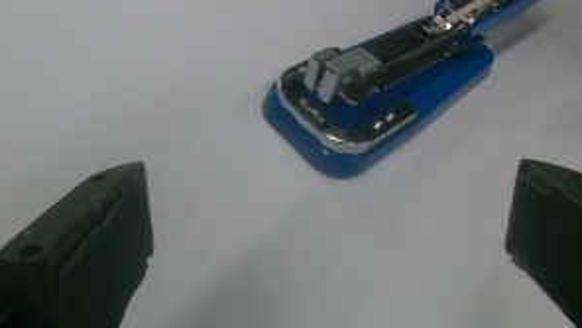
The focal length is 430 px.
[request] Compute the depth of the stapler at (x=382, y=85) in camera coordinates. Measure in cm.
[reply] 18.3 centimeters.
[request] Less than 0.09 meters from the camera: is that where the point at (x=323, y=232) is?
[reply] Nope.
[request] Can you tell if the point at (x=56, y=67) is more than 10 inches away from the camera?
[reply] Nope.
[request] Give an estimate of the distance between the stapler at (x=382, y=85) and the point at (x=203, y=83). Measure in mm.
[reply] 83 millimeters.
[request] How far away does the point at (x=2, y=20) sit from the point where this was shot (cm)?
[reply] 20.5 centimeters.
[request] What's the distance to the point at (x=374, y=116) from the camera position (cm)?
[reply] 18.4 centimeters.
